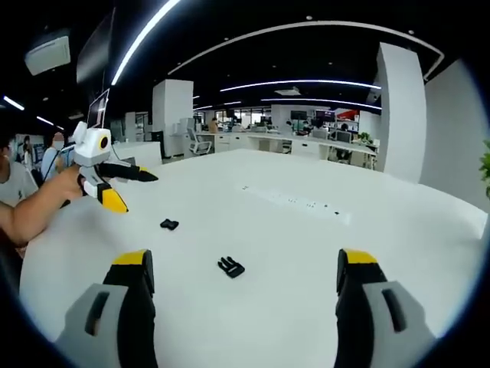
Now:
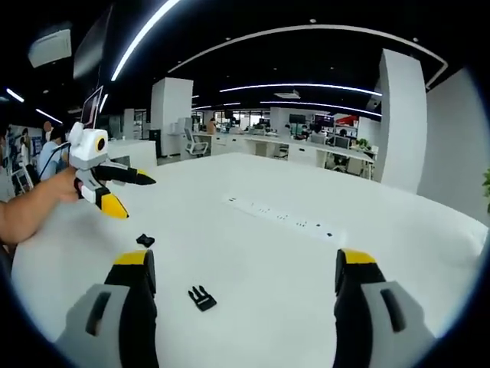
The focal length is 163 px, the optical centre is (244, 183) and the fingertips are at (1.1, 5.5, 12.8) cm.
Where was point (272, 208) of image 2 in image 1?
[283, 194]
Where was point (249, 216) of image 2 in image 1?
[261, 202]
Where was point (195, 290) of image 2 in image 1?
[223, 260]
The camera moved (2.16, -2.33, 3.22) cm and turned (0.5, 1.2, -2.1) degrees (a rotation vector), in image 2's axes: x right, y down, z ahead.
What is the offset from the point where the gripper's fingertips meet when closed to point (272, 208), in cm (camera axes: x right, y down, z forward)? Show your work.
Same point in image 1: (283, 194)
Lens distortion: too large to triangulate
Estimated depth ≈ 35.3 cm
Right of the camera ≈ 6.2 cm
Down from the camera ≈ 5.5 cm
From the fingertips = (right, down, depth) − fingertips = (6.2, 5.5, 35.3) − (1.1, 5.5, 12.8) = (5.1, 0.0, 22.5) cm
Would closing now pinch that exact spot? no
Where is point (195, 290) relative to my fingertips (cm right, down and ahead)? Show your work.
Same point in image 1: (223, 260)
Lens distortion: too large to triangulate
Estimated depth ≈ 14.8 cm
Right of the camera ≈ -5.5 cm
Down from the camera ≈ 11.9 cm
From the fingertips = (right, down, depth) − fingertips = (-5.5, 11.9, 14.8) − (1.1, 5.5, 12.8) = (-6.6, 6.4, 2.0) cm
Would closing now pinch that exact spot? no
